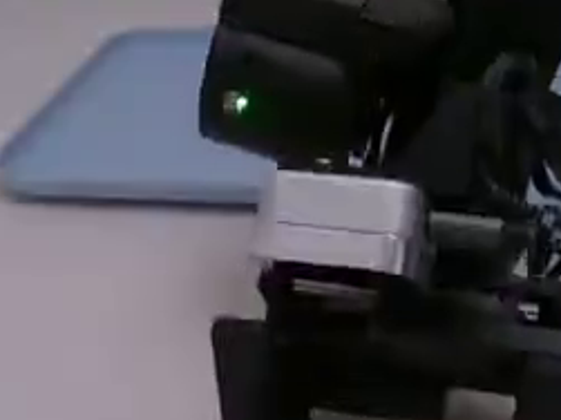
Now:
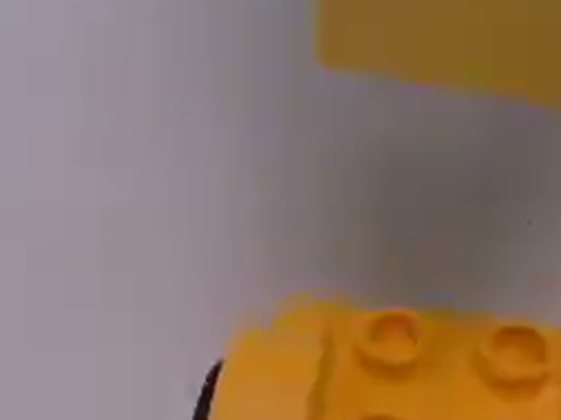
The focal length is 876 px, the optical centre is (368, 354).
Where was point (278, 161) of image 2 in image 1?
out of view
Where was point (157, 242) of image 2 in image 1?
out of view
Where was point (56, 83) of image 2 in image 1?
out of view
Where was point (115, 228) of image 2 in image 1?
out of view
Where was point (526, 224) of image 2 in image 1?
out of view
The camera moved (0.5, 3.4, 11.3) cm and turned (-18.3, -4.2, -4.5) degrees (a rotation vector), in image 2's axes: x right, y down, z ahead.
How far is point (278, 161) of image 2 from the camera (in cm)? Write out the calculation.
In image 1: out of view, so can't triangulate
Estimated depth ≈ 16.9 cm
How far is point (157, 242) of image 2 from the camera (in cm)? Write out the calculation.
In image 1: out of view, so can't triangulate
Estimated depth ≈ 15.7 cm
